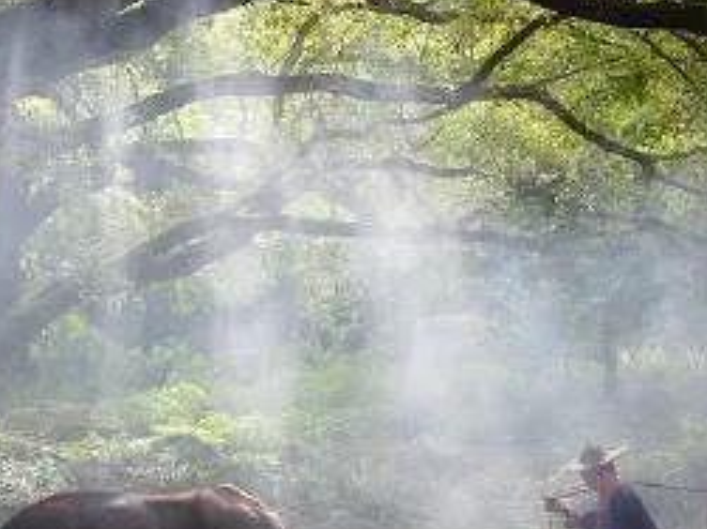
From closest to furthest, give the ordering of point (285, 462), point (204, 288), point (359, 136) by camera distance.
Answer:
point (359, 136) < point (285, 462) < point (204, 288)

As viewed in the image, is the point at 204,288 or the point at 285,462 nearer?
the point at 285,462

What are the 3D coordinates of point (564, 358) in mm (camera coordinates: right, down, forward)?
(5481, 2483, 44804)

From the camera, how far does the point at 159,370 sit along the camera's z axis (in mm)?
51826

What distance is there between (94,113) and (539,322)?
20.6m

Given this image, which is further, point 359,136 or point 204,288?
point 204,288

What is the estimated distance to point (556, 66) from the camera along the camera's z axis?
841 inches

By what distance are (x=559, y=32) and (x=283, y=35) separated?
3.58 meters

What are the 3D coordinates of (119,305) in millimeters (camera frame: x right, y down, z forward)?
(-6986, 1224, 49378)

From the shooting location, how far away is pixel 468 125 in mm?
29094

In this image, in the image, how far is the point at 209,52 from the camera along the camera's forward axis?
25.7 metres

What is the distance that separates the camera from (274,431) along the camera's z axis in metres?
39.6

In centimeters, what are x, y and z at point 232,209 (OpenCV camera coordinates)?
(-200, -91, 2738)

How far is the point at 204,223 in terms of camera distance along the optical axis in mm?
26878

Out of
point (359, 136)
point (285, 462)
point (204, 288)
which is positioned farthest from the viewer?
point (204, 288)

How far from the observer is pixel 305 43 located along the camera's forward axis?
2257 centimetres

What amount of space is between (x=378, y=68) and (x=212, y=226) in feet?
14.4

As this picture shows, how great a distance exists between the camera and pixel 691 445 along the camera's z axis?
34785 mm

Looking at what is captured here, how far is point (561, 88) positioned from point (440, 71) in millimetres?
1731

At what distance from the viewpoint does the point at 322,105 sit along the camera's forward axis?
90.1 ft

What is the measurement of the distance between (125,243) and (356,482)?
7777 millimetres

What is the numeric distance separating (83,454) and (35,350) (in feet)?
55.0
